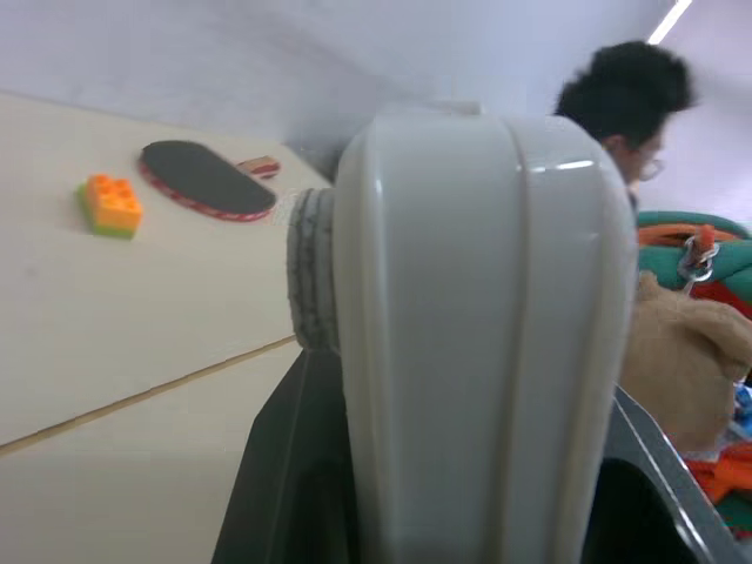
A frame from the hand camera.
> Does the width of the orange brick at (108, 202) exceed 1cm?
yes
